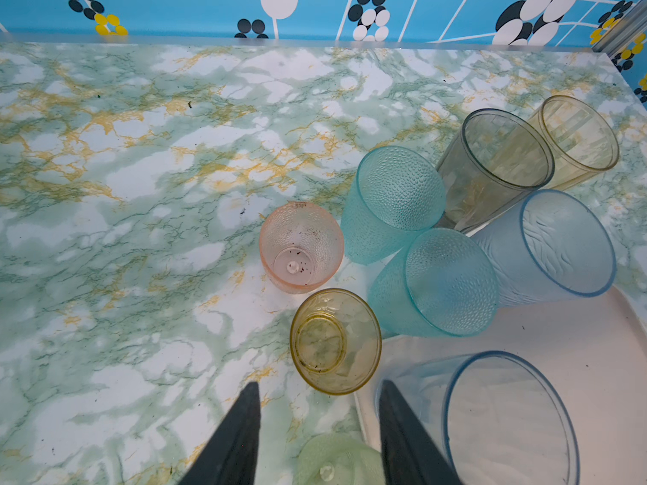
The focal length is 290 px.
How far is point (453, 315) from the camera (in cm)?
21.3
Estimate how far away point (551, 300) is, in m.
0.226
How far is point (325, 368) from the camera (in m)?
0.286
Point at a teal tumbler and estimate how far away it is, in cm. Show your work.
Location: (433, 293)
Endpoints: (433, 229), (433, 335)
Span in pixels = 335 − 229 = 106 px
Actual span ≈ 7.6 cm
Depth = focal length × actual span / span in pixels = 290 × 7.6 / 106 = 20.8 cm
